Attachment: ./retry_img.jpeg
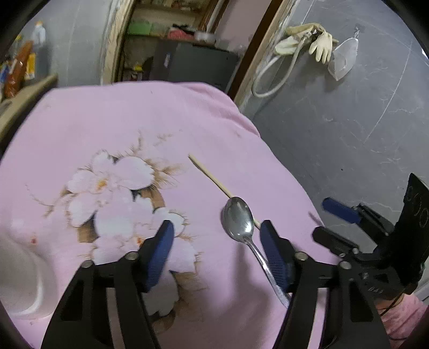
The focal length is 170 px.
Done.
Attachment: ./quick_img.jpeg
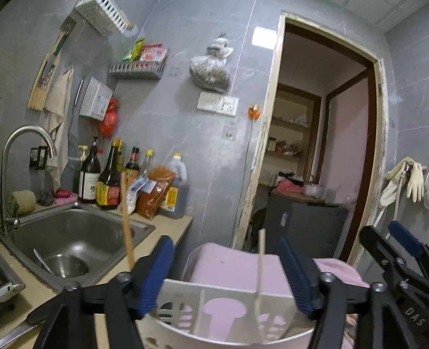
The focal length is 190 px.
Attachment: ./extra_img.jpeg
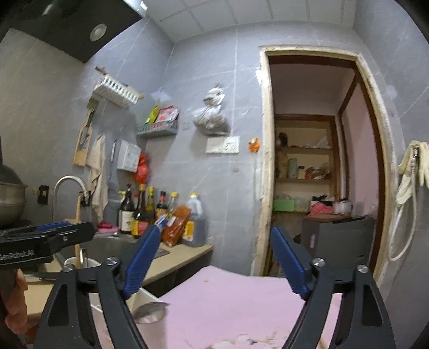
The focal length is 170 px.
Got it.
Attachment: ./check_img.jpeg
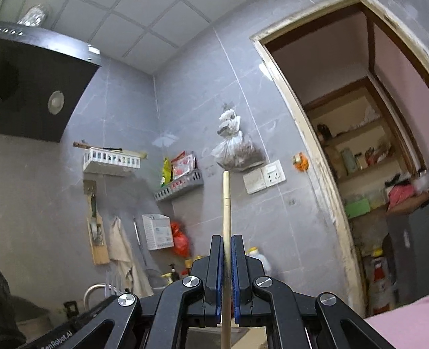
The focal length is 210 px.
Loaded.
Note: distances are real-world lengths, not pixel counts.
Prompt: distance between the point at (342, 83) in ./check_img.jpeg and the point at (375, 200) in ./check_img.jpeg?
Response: Close to 1205 mm.

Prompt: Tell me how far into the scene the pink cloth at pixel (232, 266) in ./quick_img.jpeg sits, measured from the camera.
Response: I'd say 430 mm.

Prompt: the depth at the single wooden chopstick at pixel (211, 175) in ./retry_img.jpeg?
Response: Estimated at 202 mm.

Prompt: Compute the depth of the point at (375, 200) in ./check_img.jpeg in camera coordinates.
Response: Its depth is about 1441 mm.

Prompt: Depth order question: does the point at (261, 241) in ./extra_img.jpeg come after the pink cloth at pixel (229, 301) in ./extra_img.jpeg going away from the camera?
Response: yep

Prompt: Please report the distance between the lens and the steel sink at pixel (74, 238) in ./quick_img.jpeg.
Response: Around 519 mm.

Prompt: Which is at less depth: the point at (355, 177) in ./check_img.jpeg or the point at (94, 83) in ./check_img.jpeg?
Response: Looks like the point at (94, 83) in ./check_img.jpeg.

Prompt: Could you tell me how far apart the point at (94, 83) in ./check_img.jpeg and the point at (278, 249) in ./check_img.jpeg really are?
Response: My estimate is 1267 mm.

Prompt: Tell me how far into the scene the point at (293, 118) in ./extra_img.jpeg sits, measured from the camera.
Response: Somewhere near 1926 mm.

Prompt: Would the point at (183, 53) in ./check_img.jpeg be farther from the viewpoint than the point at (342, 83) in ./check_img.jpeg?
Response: nope

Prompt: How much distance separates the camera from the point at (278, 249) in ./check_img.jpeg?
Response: Roughly 738 mm from the viewpoint.

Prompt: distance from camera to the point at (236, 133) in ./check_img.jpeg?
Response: Depth: 839 mm.

